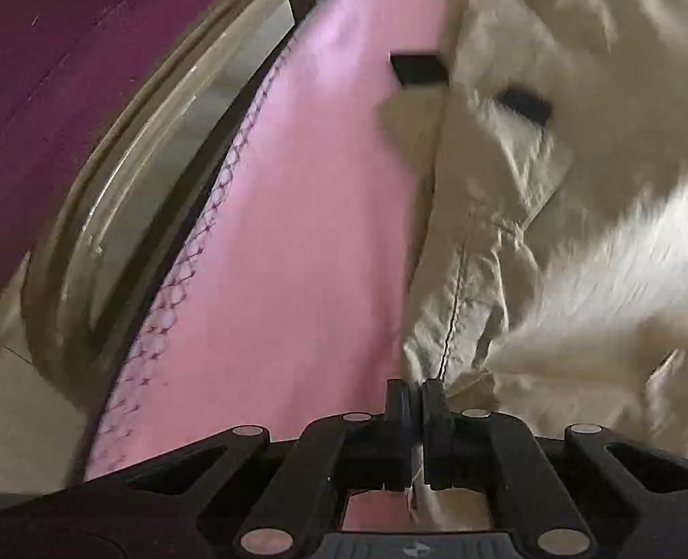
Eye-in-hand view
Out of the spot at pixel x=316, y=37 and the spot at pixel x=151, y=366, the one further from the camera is the spot at pixel x=316, y=37.
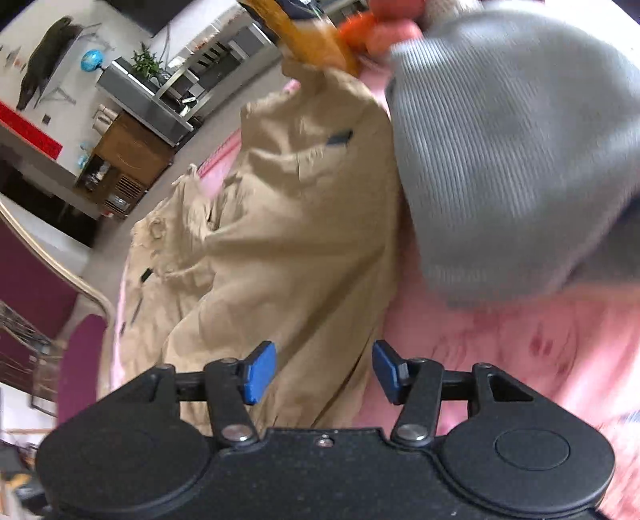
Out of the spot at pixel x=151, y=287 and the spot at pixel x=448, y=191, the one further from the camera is the spot at pixel x=151, y=287.
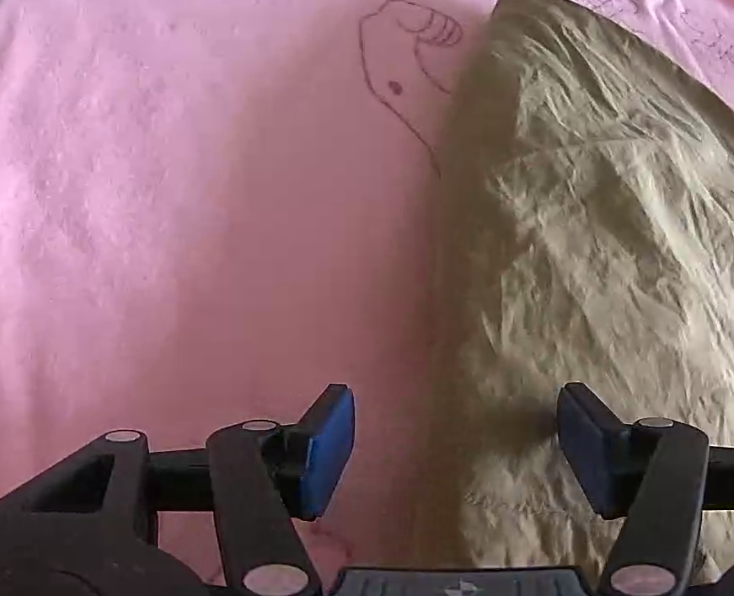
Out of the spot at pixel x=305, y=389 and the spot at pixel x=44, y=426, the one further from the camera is the spot at pixel x=305, y=389.
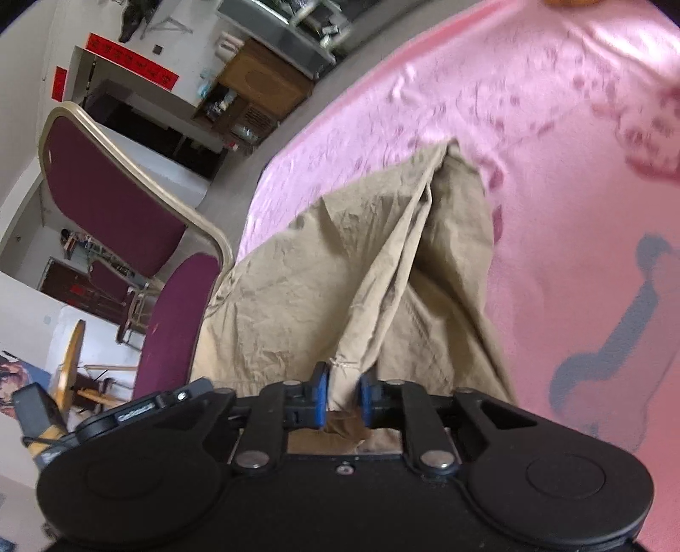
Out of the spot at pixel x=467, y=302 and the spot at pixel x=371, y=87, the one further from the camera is the spot at pixel x=371, y=87.
